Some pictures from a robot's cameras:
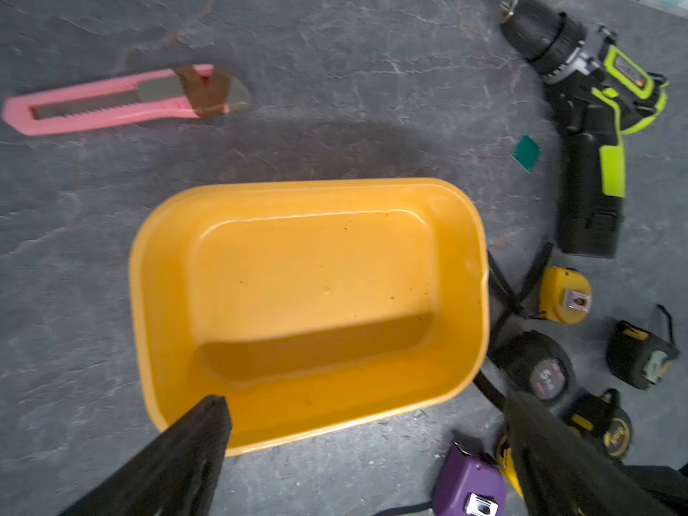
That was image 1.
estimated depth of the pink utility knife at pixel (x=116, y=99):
21.8 cm
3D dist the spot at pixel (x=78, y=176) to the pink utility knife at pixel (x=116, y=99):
6.1 cm
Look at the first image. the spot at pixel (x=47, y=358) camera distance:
22.8 cm
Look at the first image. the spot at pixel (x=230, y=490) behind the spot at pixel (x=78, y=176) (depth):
3.5 cm
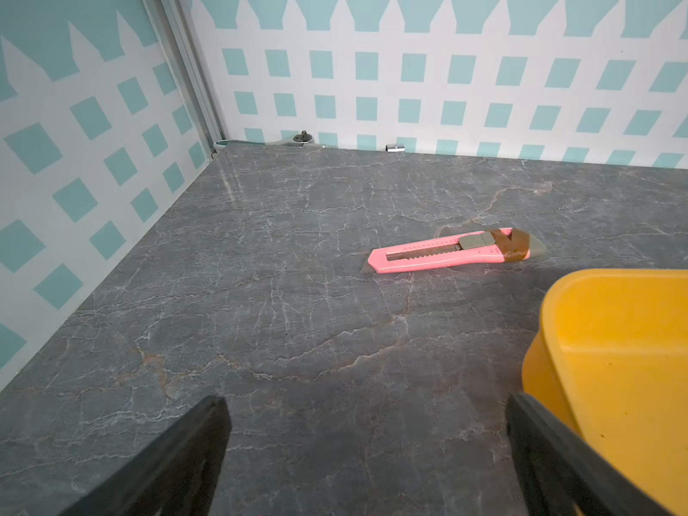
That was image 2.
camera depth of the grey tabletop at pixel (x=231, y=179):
36.8 cm
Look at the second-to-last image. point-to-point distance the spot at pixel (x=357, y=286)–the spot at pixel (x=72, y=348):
22.6 cm
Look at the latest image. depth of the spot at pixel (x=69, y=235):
29.2 cm
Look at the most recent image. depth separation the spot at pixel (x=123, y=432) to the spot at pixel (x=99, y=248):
13.6 cm
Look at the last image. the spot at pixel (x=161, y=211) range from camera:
39.5 cm
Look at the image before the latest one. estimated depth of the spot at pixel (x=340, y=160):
26.3 cm
